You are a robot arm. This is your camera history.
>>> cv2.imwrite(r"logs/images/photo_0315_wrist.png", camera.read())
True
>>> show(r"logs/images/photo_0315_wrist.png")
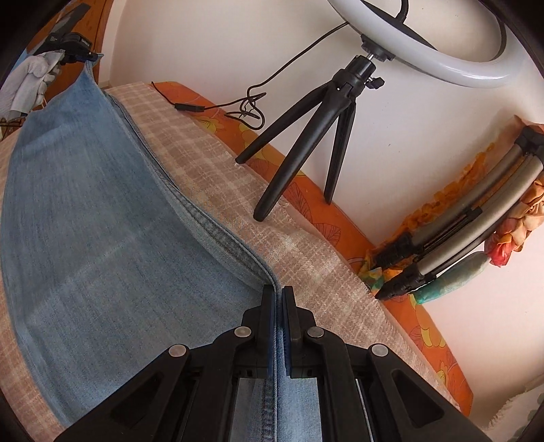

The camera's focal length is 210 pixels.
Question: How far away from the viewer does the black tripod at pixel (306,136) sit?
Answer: Roughly 7.2 inches.

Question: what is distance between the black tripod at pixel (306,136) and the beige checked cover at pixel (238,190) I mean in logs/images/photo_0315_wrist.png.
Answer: About 3.7 inches, straight-line.

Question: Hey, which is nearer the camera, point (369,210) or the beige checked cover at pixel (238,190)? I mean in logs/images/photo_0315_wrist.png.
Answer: The beige checked cover at pixel (238,190) is closer.

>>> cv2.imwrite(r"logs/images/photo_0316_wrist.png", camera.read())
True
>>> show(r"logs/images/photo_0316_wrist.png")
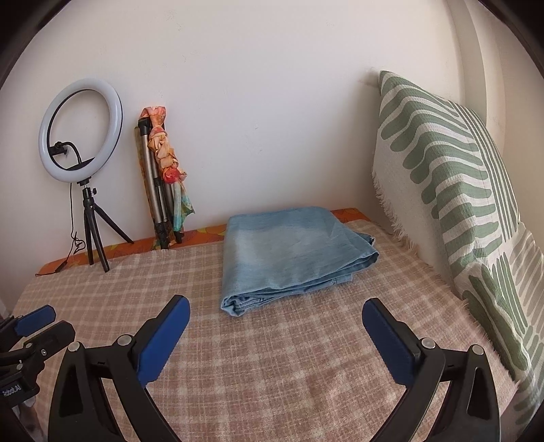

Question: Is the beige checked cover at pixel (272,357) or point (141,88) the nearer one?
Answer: The beige checked cover at pixel (272,357), I think.

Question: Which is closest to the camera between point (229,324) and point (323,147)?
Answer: I'd say point (229,324).

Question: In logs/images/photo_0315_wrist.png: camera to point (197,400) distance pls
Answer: Approximately 1.6 inches.

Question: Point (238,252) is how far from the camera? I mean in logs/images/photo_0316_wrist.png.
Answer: 14.0 inches.

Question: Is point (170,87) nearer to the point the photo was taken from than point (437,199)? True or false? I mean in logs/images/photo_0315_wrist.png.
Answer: false

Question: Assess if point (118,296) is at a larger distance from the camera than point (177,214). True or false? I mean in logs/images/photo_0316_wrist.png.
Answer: false

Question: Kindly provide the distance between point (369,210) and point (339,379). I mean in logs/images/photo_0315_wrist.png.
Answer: Straight line: 10.4 inches.

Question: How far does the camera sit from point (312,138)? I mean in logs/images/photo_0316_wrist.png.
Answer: Roughly 18.5 inches from the viewpoint.

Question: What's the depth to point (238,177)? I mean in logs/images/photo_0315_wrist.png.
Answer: Depth: 9.5 inches.

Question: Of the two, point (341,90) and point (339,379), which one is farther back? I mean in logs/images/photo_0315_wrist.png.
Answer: Point (341,90) is further away.

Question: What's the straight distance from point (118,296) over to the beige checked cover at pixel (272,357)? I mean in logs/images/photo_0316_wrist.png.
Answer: About 12.2 inches, straight-line.

